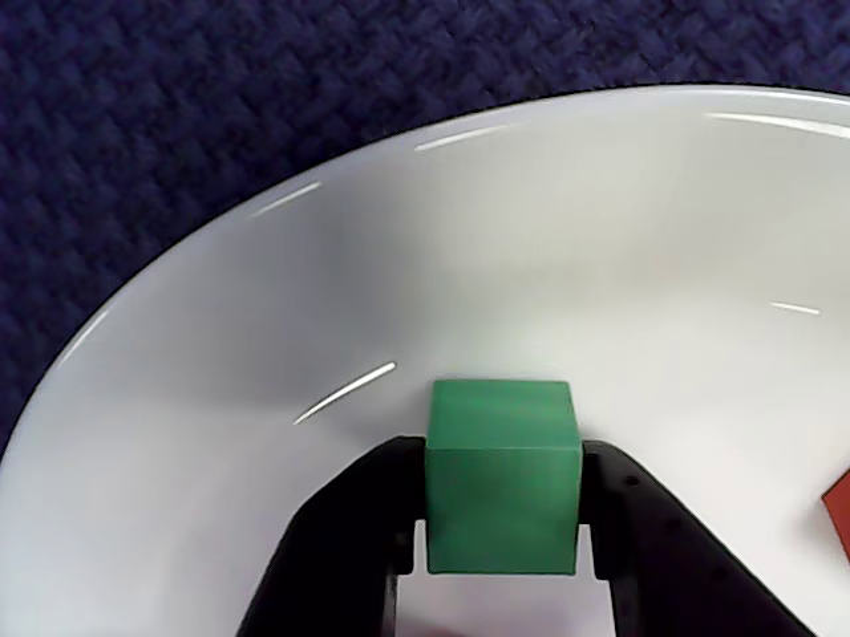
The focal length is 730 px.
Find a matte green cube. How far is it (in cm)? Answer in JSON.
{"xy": [502, 451], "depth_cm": 9.5}
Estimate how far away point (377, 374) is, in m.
0.11
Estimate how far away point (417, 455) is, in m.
0.10
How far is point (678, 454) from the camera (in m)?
0.11
